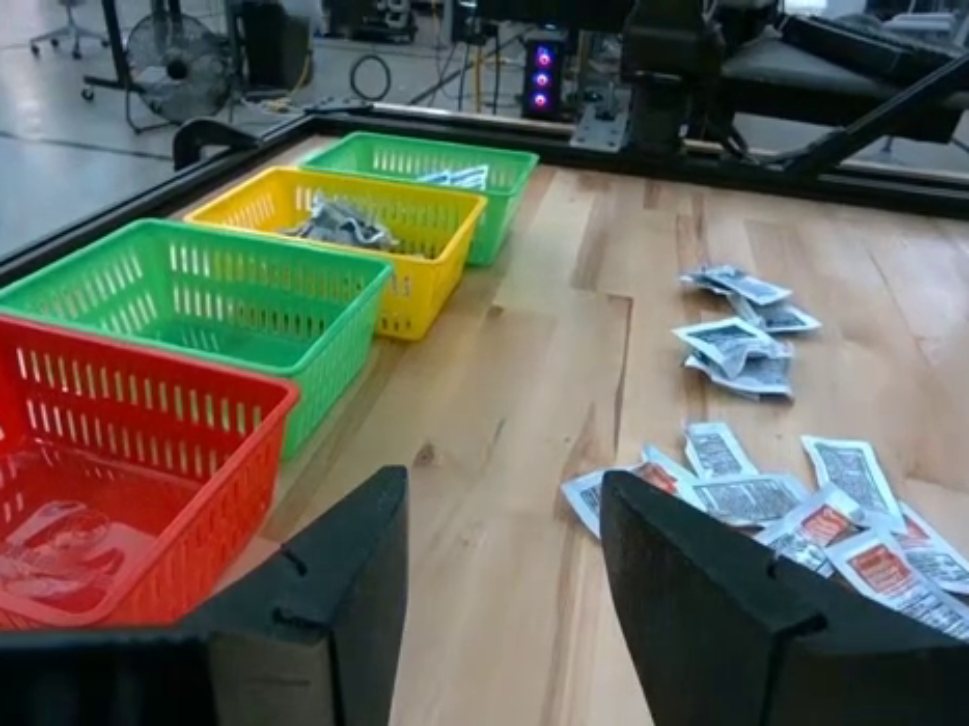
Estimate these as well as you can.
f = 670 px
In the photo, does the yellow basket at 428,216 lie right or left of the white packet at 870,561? left
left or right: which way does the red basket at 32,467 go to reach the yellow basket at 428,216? right
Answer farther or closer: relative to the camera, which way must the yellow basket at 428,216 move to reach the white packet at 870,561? closer
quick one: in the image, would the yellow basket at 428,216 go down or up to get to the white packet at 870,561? down
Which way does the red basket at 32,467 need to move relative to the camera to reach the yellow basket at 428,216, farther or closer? farther
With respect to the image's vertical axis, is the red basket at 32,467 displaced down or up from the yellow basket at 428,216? down
